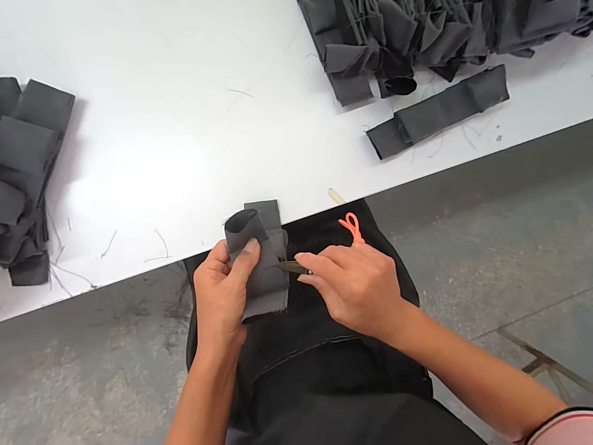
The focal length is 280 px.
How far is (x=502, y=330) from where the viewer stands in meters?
1.208

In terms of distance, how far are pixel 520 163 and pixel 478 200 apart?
245mm

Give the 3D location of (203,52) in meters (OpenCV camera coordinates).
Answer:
(-0.119, -0.219, 0.353)

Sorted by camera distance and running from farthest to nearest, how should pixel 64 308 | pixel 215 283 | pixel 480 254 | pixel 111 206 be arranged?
pixel 480 254, pixel 64 308, pixel 111 206, pixel 215 283

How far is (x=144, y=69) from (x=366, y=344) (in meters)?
0.434

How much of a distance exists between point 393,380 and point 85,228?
40.7cm

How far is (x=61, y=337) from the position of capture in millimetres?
1112

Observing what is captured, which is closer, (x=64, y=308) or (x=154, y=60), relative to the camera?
(x=154, y=60)

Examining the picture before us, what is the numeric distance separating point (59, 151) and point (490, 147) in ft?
1.809

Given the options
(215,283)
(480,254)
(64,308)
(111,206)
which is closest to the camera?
(215,283)

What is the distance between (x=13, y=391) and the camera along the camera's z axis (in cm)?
111.5

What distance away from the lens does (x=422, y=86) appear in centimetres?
37.8

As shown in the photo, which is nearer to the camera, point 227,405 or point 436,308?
point 227,405

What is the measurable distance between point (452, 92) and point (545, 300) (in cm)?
136.6

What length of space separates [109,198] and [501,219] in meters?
1.494

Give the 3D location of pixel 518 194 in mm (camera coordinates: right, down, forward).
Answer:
(1007, -128, 1250)

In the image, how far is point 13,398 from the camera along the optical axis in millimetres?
1118

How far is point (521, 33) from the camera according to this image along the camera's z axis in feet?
1.030

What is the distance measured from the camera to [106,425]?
44.88 inches

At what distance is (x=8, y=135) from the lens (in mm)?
289

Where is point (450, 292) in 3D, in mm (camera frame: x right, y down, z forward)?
(673, 304, 1202)

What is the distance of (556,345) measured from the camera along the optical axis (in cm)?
119.7

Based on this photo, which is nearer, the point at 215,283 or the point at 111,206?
the point at 215,283
